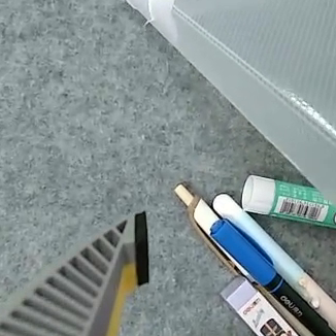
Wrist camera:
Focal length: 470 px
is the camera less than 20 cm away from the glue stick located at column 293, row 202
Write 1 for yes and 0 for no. 0
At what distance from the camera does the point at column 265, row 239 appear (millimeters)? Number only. 250
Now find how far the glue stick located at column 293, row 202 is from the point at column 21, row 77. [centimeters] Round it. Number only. 16
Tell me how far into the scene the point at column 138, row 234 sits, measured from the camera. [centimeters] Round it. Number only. 12
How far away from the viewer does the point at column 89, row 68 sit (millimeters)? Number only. 251
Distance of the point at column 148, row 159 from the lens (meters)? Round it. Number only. 0.25
